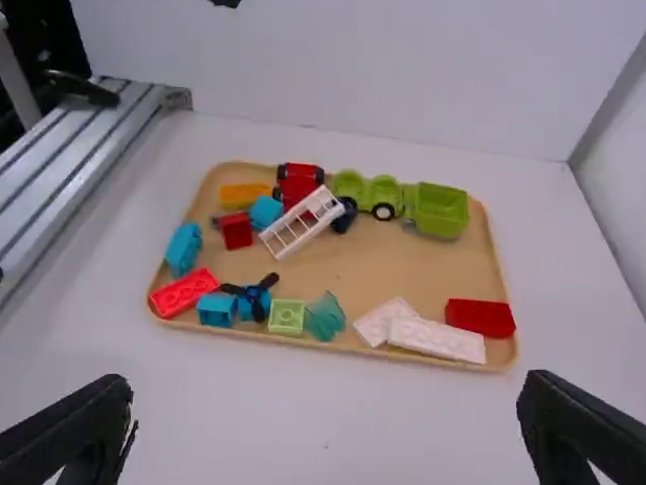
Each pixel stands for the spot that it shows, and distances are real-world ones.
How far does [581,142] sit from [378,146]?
0.33m

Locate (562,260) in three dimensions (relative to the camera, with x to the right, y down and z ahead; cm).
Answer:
(30.7, 2.3, 52.1)

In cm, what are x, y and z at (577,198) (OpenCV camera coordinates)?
(38.5, -6.7, 61.5)

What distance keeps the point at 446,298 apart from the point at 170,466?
314 millimetres

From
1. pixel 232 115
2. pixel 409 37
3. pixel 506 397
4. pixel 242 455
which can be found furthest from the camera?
pixel 232 115

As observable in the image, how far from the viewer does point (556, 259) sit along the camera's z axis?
521mm

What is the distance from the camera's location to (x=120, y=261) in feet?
1.50

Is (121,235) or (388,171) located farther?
(388,171)

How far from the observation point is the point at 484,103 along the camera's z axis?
24.54 inches

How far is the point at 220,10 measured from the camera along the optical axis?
0.57 metres

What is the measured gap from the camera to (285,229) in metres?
0.49

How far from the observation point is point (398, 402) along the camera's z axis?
1.225ft

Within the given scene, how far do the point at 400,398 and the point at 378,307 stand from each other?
0.09 m

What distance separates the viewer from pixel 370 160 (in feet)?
2.08

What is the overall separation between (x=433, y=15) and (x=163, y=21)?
38.2 cm

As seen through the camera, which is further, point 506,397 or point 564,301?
point 564,301

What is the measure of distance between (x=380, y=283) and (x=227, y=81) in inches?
16.17

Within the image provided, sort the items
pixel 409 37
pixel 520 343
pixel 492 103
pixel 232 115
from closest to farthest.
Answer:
pixel 520 343 < pixel 409 37 < pixel 492 103 < pixel 232 115

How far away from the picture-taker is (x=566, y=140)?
65.2 cm

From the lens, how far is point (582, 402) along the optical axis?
7.3 centimetres

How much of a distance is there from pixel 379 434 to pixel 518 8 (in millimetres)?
542

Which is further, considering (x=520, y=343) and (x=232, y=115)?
(x=232, y=115)

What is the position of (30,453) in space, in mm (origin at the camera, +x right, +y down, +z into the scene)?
(-47, 34, 65)
